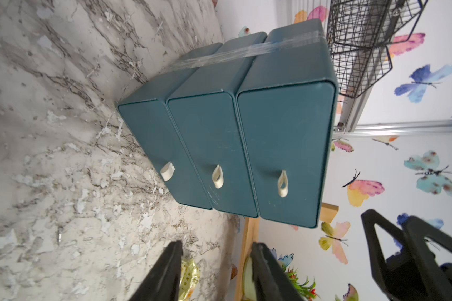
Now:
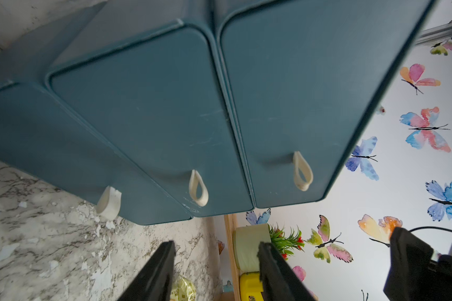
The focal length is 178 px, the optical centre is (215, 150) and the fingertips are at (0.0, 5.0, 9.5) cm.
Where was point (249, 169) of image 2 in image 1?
[253, 175]
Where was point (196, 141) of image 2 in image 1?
[222, 145]
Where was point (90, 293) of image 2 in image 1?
[139, 223]
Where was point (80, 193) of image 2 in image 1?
[154, 162]
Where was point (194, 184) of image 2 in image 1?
[216, 173]
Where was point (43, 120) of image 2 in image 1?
[157, 117]
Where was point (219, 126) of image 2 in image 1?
[235, 139]
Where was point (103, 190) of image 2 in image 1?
[166, 163]
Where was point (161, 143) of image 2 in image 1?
[204, 142]
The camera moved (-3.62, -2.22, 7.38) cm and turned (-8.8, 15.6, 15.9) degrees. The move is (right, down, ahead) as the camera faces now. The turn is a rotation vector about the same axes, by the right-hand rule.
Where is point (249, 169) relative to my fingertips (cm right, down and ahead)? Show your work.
In image 1: (253, 175)
Lens distortion: small
With the camera's turn undone = (253, 175) rotated by (8.8, -15.6, -15.9) degrees = (206, 143)
Shift in x = 206 − 249 = -43 px
Pixels from centre = 206 − 215 = -9 px
Depth = (focal length × move right − pixels from centre × move ahead) ÷ shift = (178 × (-3.62) − (-9) × 7.38) ÷ (-43) = (-644.36 − (-66.42)) ÷ (-43) = -577.94 ÷ (-43) = 13.4 cm
Right of the camera = (x − centre x) × depth ÷ focal length = (249 − 215) × 13.4 ÷ 178 = 2.6 cm
Down from the camera = (y − centre y) × depth ÷ focal length = (169 − 150) × 13.4 ÷ 178 = 1.4 cm
Offset = (right, down, depth) − fingertips = (2.6, 1.4, 13.4) − (0.0, 5.0, 9.5) = (2.6, -3.6, 3.9) cm
Would closing now pinch that exact spot? no
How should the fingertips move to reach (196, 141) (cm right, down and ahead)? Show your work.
In image 1: (222, 145)
Lens distortion: small
With the camera's turn undone = (222, 145) rotated by (8.8, -15.6, -15.9) degrees = (167, 122)
Shift in x = 167 − 196 = -29 px
Pixels from centre = 167 − 215 = -48 px
Depth = (focal length × move right − pixels from centre × move ahead) ÷ shift = (178 × (-3.62) − (-48) × 7.38) ÷ (-29) = (-644.36 − (-354.24)) ÷ (-29) = -290.12 ÷ (-29) = 10.0 cm
Right of the camera = (x − centre x) × depth ÷ focal length = (196 − 215) × 10.0 ÷ 178 = -1.1 cm
Down from the camera = (y − centre y) × depth ÷ focal length = (141 − 150) × 10.0 ÷ 178 = -0.5 cm
Offset = (right, down, depth) − fingertips = (-1.1, -0.5, 10.0) − (0.0, 5.0, 9.5) = (-1.1, -5.5, 0.5) cm
Would closing now pinch that exact spot? no
